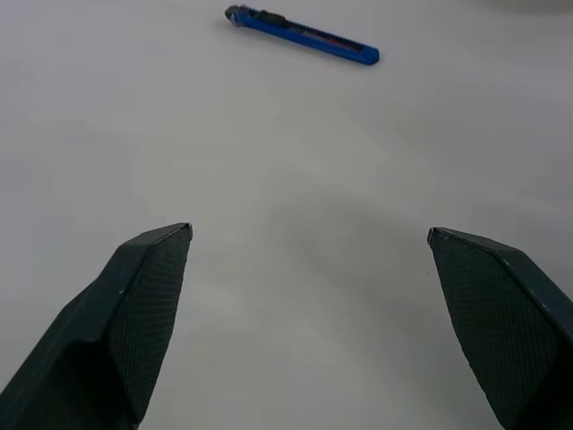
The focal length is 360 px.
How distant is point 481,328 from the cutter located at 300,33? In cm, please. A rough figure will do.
26 centimetres

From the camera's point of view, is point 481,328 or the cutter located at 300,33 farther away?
The cutter located at 300,33

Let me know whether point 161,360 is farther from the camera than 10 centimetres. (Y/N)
N

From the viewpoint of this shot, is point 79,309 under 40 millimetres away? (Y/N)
N

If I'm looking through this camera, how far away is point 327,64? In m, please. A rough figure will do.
0.27 metres

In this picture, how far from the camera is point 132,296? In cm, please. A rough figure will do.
6 centimetres

